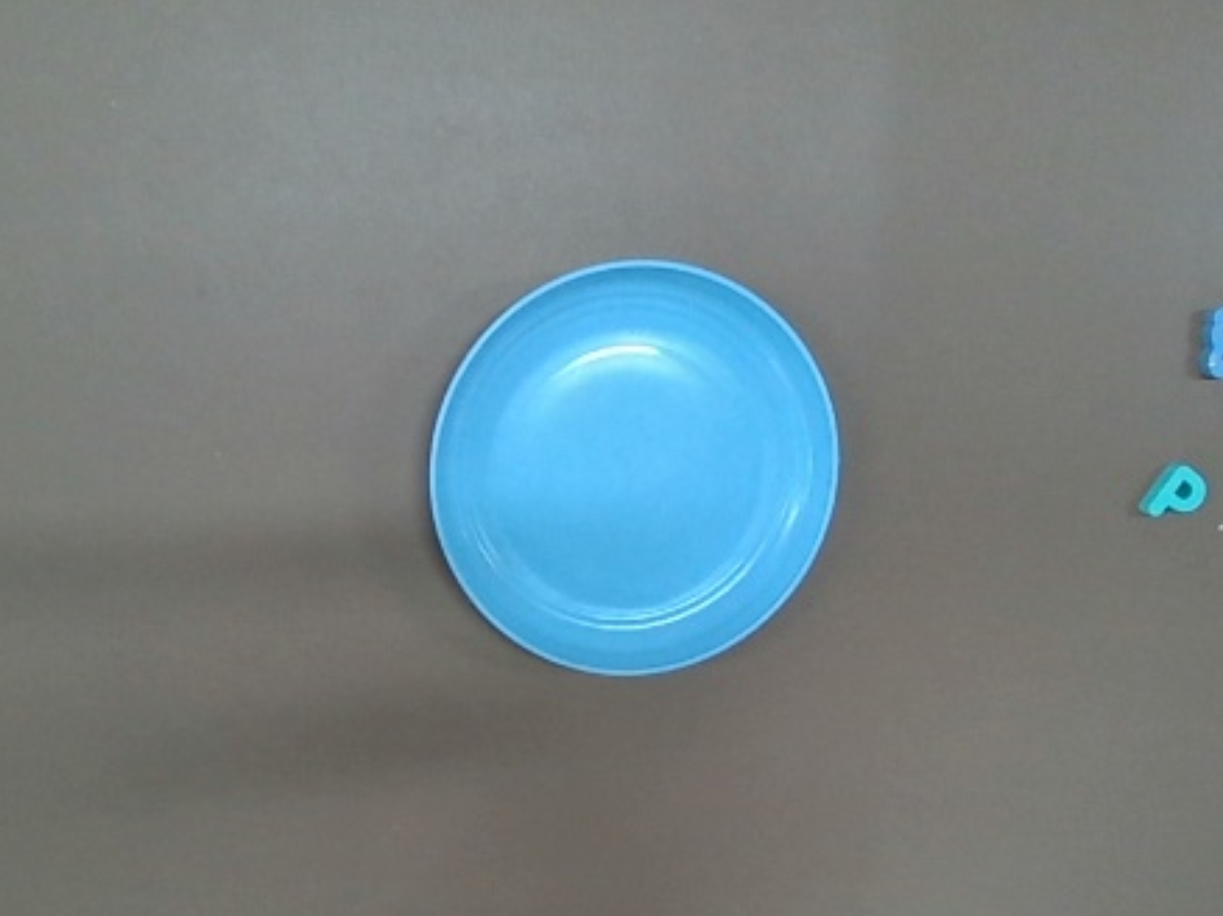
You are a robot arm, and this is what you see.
Input: Determine whether the blue plate is wider than 10 cm.
A. Yes
B. No
Output: A
Input: Could you estimate how far the blue plate is from the camera?
A. 53.1 cm
B. 420.2 cm
C. 210.9 cm
D. 105.8 cm
Output: A
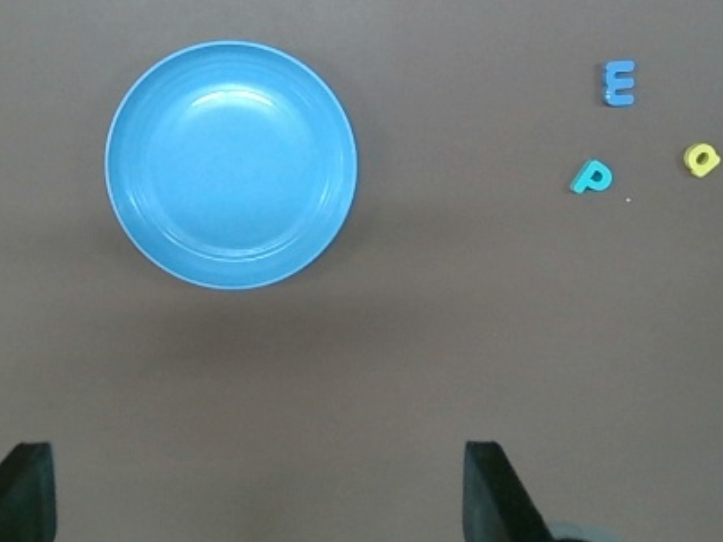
Input: Could you estimate how far the blue plate is from the camera?
A. 56.8 cm
B. 102.1 cm
C. 183.6 cm
Output: A
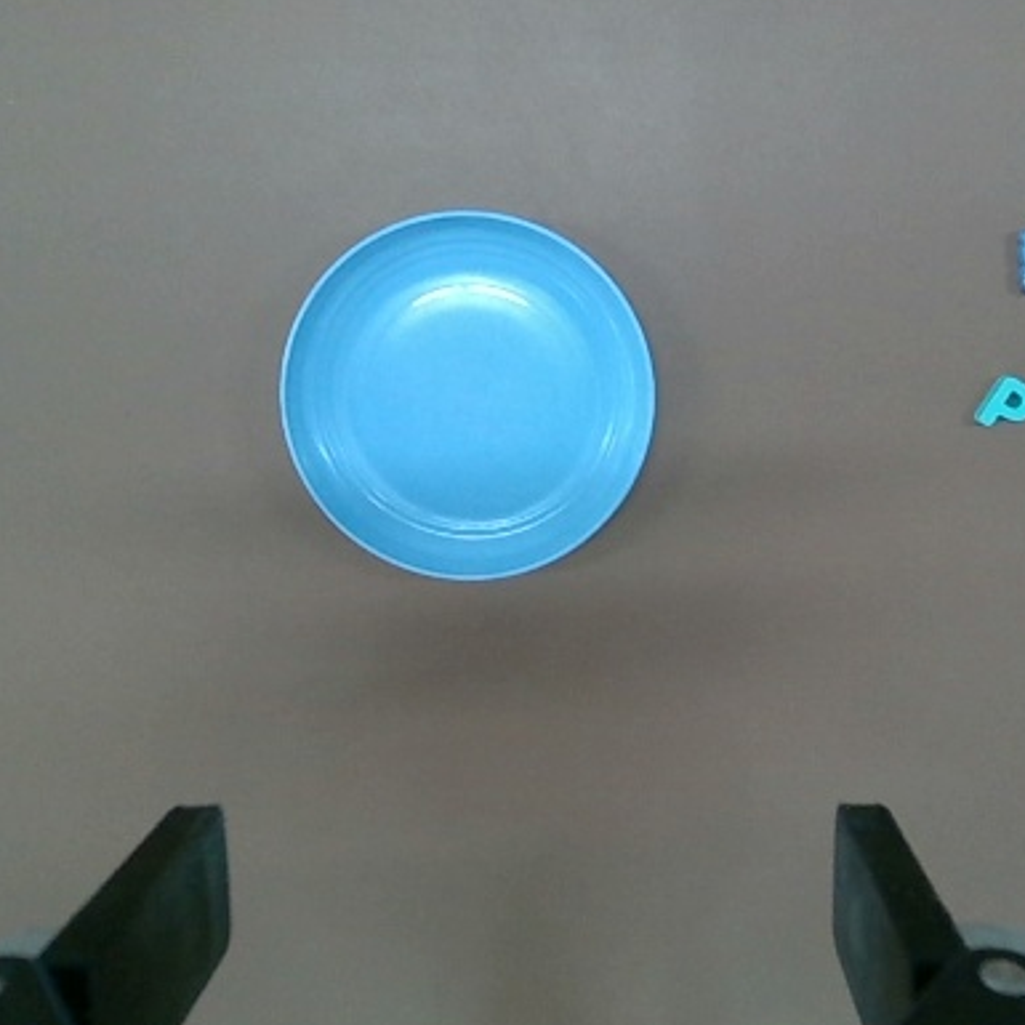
Input: Could you estimate how far the blue plate is from the camera?
A. 237.0 cm
B. 115.9 cm
C. 56.7 cm
Output: C
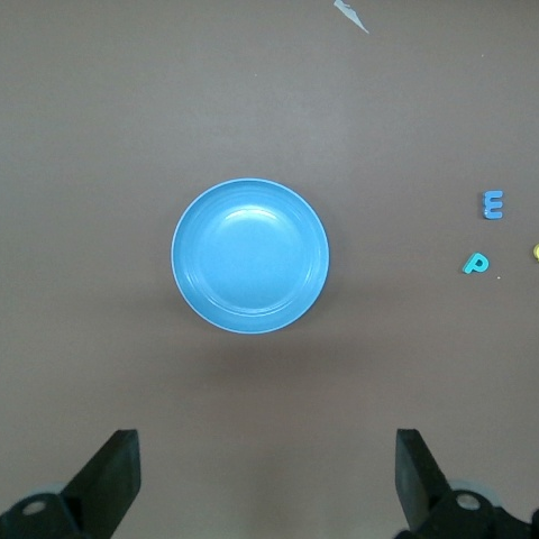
Input: Could you estimate how far the blue plate is from the camera?
A. 123.3 cm
B. 56.7 cm
C. 267.8 cm
Output: B
